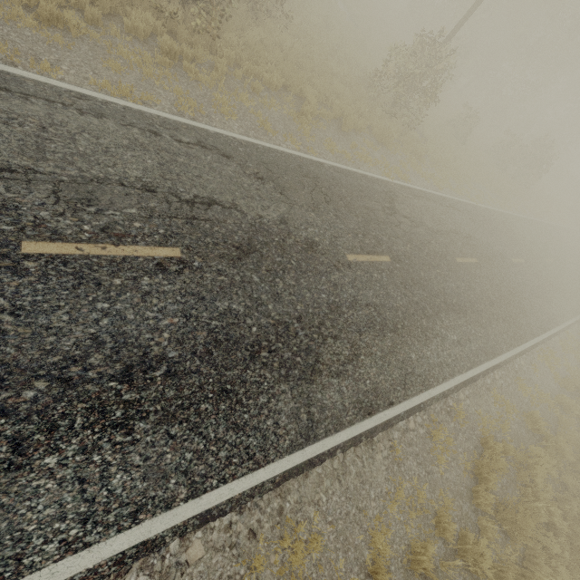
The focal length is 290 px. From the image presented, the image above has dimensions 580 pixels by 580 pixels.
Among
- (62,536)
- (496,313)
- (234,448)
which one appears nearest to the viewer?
(62,536)

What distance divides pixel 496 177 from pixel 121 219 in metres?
25.1

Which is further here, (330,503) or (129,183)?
(129,183)

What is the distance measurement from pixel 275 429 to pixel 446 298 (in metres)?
7.09

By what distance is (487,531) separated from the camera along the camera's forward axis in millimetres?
5926

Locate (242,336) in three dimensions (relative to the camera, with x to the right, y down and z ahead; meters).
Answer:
(-0.80, 0.78, 4.86)

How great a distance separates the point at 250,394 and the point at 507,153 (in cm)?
2798

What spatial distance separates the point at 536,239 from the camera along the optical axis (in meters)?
18.8

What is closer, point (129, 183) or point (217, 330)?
point (217, 330)

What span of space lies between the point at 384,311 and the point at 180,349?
4.92 metres

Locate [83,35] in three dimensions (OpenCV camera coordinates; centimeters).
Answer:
(-455, -561, 639)

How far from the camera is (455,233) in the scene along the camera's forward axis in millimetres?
11906

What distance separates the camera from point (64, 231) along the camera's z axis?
4.12 m

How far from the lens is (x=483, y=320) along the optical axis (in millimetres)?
9828

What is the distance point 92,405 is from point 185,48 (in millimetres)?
8865

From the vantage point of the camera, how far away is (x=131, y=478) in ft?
11.1

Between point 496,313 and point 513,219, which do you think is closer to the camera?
point 496,313

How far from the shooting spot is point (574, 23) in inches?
798

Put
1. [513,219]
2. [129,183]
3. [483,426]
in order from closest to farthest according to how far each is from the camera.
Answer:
[129,183] < [483,426] < [513,219]

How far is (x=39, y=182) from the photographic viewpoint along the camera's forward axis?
4246 millimetres

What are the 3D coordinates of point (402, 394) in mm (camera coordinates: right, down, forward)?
(2468, 2290, 6344)

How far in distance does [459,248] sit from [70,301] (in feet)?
40.2

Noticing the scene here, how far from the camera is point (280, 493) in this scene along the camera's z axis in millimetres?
4309
